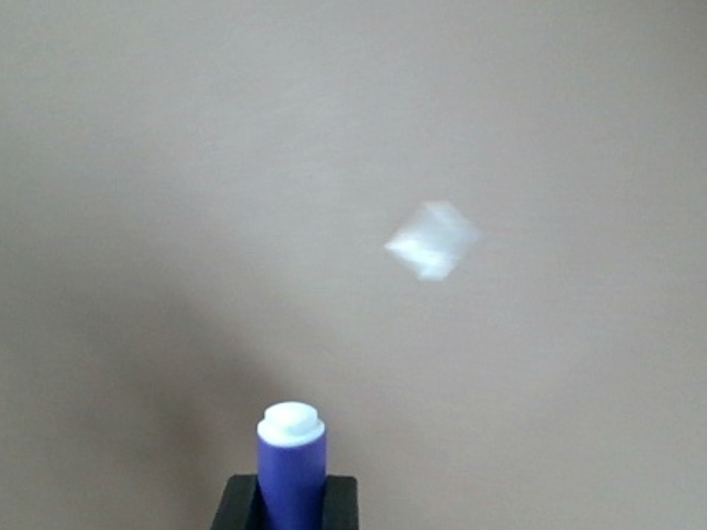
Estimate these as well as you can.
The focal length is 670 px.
Query: So how far away from us is the surface at [596, 220] in this picture? Roughly is fine.
Result: 318 millimetres
Query: How far is the dark purple marker stick from me, looking through this camera? Roughly is fine.
Result: 148 millimetres
